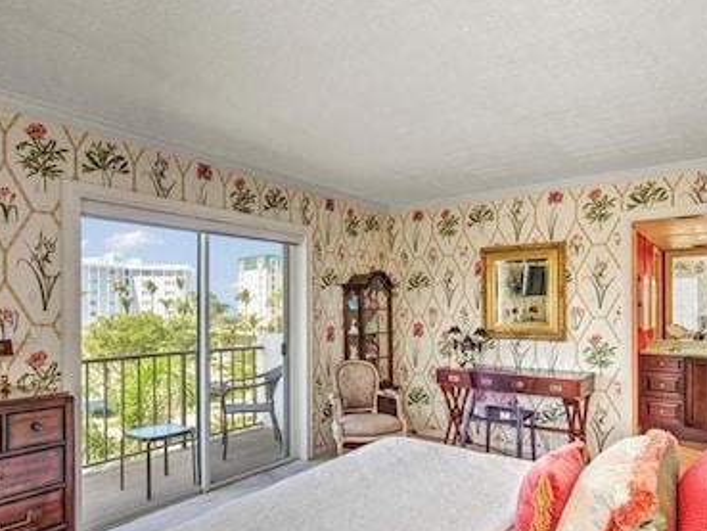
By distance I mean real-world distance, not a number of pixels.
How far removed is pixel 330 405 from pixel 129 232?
227 cm

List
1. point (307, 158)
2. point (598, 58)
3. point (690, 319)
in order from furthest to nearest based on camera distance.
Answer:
point (690, 319)
point (307, 158)
point (598, 58)

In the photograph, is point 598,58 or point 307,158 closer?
point 598,58

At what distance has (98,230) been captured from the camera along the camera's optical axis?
10.8 ft

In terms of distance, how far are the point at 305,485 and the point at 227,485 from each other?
199 centimetres

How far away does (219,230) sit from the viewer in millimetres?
3886

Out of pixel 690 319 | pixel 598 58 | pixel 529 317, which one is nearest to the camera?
pixel 598 58

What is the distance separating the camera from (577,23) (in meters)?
2.06

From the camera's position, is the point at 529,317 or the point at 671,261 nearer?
the point at 529,317

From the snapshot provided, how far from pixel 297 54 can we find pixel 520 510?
6.49ft

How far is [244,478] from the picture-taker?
396 cm

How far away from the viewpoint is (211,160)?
378 centimetres

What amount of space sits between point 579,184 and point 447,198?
120 centimetres

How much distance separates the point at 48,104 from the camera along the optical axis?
2825 millimetres

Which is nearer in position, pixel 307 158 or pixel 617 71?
pixel 617 71

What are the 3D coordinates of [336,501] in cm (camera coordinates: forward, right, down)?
(195, -7, 92)

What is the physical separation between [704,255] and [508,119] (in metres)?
4.56

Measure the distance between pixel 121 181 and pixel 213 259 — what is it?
89 cm

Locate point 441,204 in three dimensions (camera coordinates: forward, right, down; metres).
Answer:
(5.27, 0.88, -0.60)

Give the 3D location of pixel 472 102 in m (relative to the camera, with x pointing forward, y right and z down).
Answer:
(2.82, 0.63, -0.85)

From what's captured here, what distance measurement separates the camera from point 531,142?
3.51 metres

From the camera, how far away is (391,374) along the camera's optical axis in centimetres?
540

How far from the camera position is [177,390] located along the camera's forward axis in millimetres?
4076
